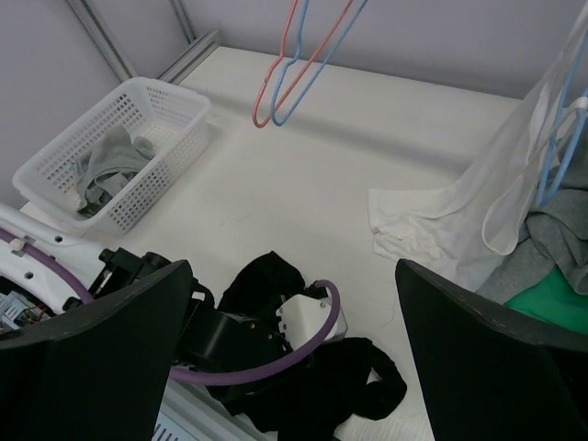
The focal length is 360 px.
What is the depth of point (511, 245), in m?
0.35
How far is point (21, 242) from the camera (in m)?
0.28
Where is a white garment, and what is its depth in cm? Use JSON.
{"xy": [457, 229], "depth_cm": 55.1}
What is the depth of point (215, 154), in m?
0.78
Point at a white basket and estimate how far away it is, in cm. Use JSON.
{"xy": [158, 110], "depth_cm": 83.1}
